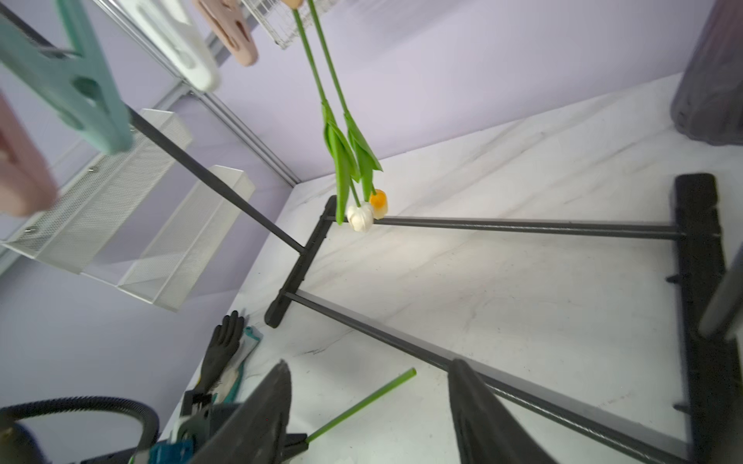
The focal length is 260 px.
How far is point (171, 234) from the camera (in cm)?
63.0
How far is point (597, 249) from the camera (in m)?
0.294
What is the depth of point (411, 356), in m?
0.351
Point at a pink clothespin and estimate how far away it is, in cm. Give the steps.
Position in the image: (238, 33)
Edges: (217, 36), (243, 17)
Size in pixels = √((243 − 217)² + (36 − 17)²) = 32 px
Physical size ≈ 2.0 cm
Distance from the camera = focal length × physical size / size in pixels = 260 × 2.0 / 32 = 16.2 cm
